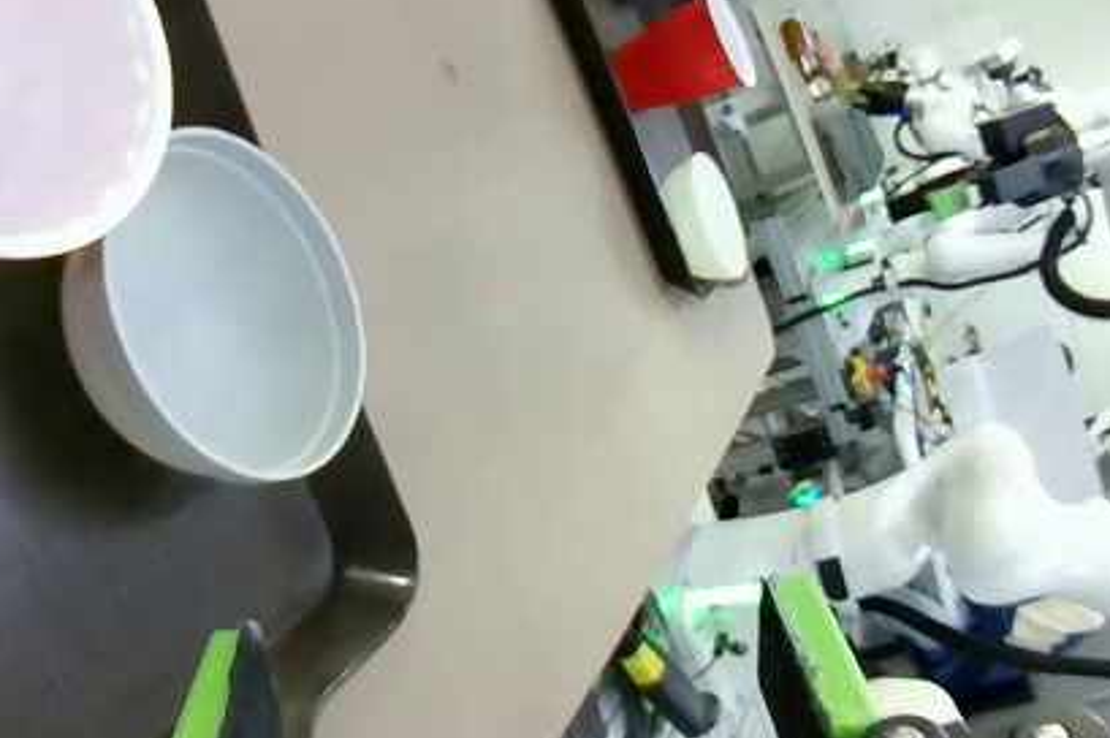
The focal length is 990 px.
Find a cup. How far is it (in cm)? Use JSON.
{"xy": [696, 55], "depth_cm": 86.9}
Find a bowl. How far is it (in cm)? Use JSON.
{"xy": [213, 313], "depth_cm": 33.6}
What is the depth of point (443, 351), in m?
0.49
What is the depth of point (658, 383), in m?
0.75
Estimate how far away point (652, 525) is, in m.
0.65
